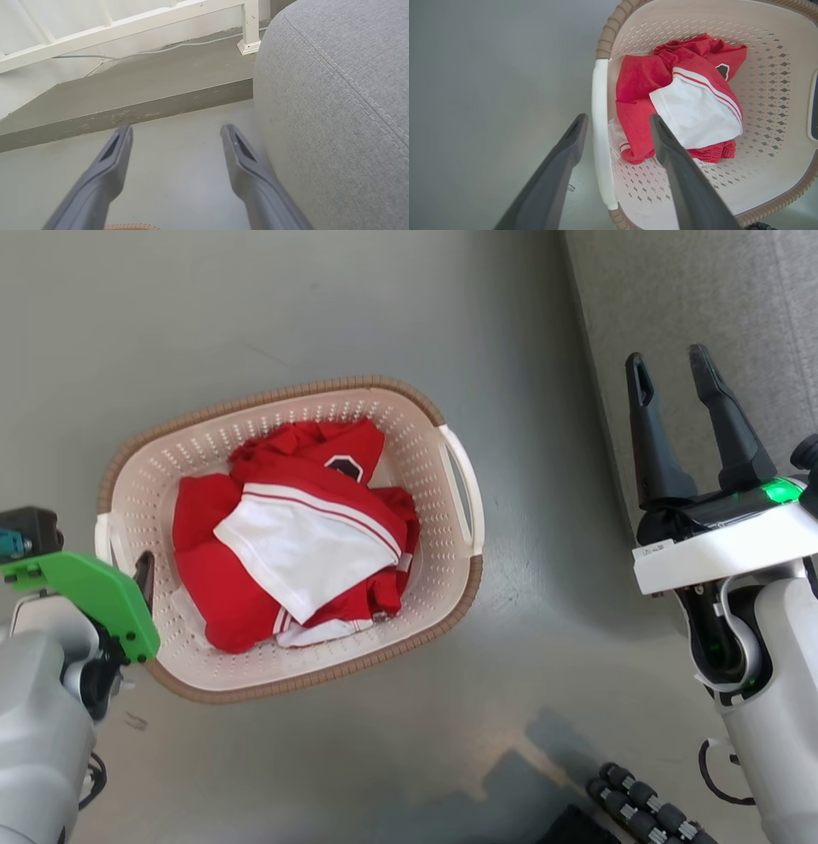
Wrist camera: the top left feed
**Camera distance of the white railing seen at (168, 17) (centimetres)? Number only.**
60.0

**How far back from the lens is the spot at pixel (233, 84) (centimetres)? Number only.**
62.2

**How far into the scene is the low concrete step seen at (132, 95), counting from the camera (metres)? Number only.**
0.656

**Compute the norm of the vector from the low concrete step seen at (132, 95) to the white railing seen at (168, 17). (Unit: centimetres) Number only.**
24.6

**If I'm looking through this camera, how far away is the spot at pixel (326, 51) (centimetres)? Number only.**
23.6

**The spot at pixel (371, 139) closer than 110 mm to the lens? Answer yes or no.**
no

